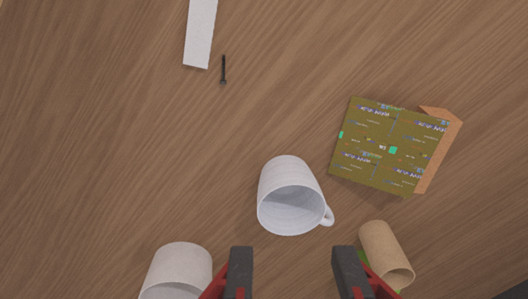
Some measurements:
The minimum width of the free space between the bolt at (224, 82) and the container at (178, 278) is 10.9 in.
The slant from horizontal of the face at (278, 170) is 84 degrees.
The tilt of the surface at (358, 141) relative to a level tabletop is 23 degrees.
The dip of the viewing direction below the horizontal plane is 57 degrees.
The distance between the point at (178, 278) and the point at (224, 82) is 11.2 in.
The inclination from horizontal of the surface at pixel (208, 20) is 0 degrees.
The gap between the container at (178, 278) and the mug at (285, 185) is 5.8 in.
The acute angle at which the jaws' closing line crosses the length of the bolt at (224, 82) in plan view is 84 degrees.
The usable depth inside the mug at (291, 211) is 2.8 in.
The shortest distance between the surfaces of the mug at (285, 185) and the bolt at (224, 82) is 4.7 in.
